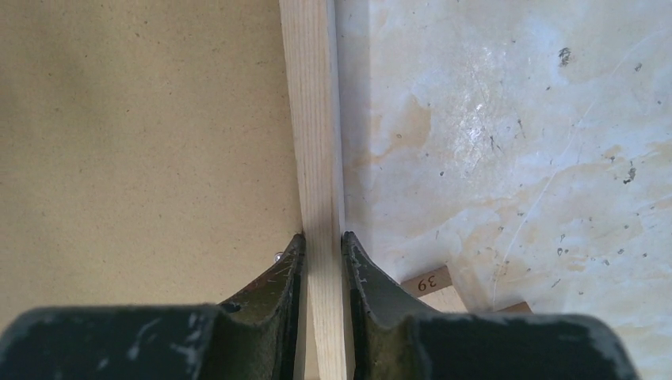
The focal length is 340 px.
<question>What depth would a depth sensor at the camera report for the board located at (143, 119)?
a) 13.9cm
b) 8.5cm</question>
<answer>a) 13.9cm</answer>
<question>Estimate depth: the point at (375, 173).
a) 9.7cm
b) 33.1cm
c) 22.0cm
d) 14.6cm</question>
<answer>d) 14.6cm</answer>
<question>Which is the more distant of the point at (33, 169) and the point at (505, 349)?
a) the point at (505, 349)
b) the point at (33, 169)</question>
<answer>b) the point at (33, 169)</answer>
<question>So how far away from us is the point at (378, 25) in this picture?
a) 12.2cm
b) 26.2cm</question>
<answer>a) 12.2cm</answer>
<question>Check which of the point at (651, 59) and the point at (494, 334) is farther from the camera.
a) the point at (651, 59)
b) the point at (494, 334)</question>
<answer>a) the point at (651, 59)</answer>
<question>What's the z-distance of the point at (249, 32) from the camera?
a) 12.1cm
b) 2.7cm
c) 1.3cm
d) 5.7cm</question>
<answer>a) 12.1cm</answer>
